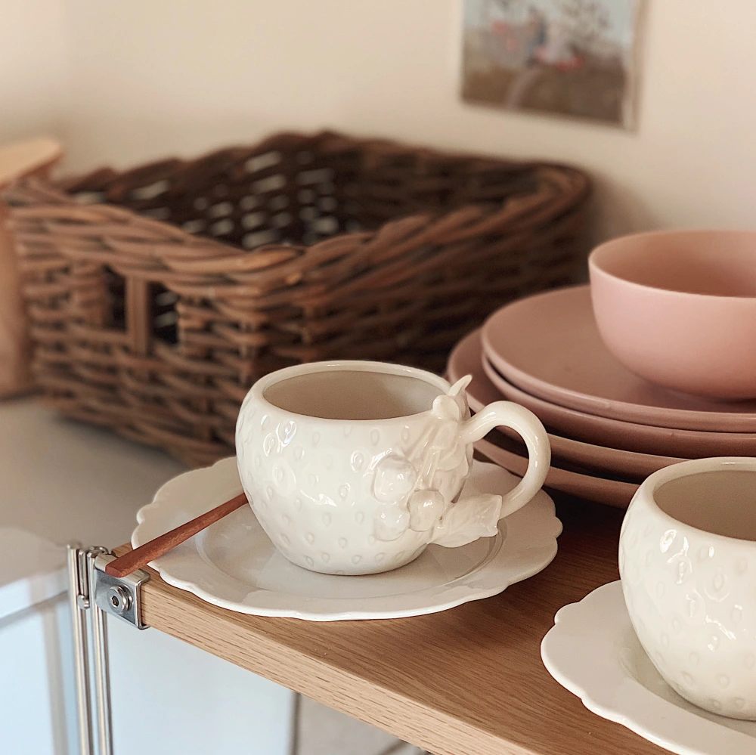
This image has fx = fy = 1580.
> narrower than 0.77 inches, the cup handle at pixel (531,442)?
No
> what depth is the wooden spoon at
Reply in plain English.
It's 24.2 inches away.
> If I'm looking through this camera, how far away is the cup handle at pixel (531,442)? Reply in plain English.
I'd estimate 23.7 inches.
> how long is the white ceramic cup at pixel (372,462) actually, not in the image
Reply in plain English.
Estimated 4.6 inches.
